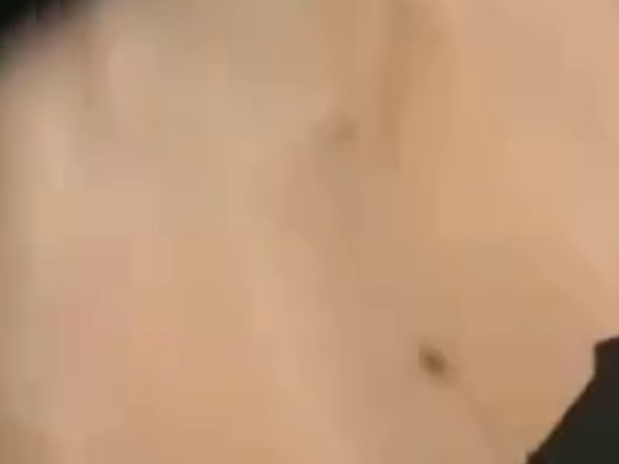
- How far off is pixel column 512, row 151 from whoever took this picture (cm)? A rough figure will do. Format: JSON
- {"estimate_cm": 26}
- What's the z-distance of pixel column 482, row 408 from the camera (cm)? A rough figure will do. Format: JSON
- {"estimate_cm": 23}
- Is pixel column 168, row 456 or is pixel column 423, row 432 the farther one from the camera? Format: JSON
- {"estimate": "pixel column 168, row 456"}
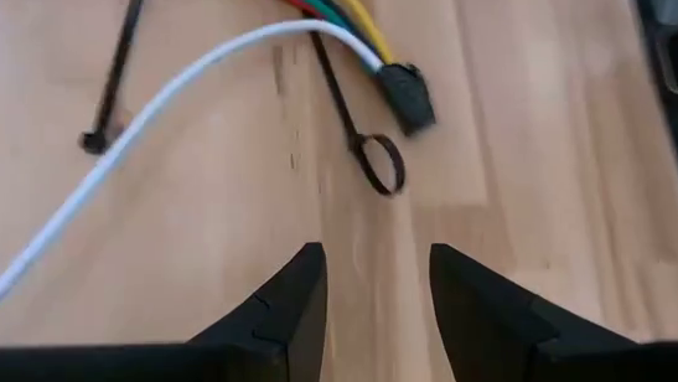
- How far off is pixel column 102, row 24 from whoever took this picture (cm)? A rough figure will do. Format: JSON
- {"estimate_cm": 18}
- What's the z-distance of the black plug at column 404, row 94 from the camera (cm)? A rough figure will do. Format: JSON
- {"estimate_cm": 19}
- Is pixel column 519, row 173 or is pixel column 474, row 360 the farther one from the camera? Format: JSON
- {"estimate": "pixel column 519, row 173"}
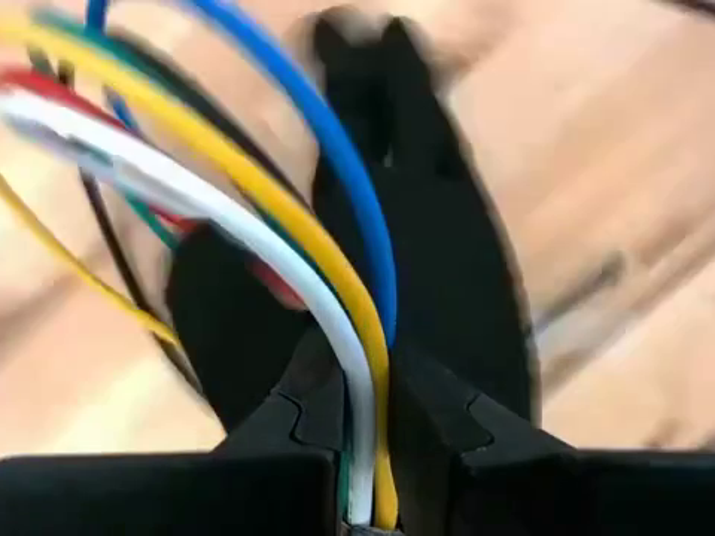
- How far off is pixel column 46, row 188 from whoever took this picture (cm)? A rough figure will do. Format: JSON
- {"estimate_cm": 19}
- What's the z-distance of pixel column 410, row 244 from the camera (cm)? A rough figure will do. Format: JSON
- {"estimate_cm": 19}
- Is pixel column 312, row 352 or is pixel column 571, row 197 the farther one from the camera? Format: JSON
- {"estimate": "pixel column 571, row 197"}
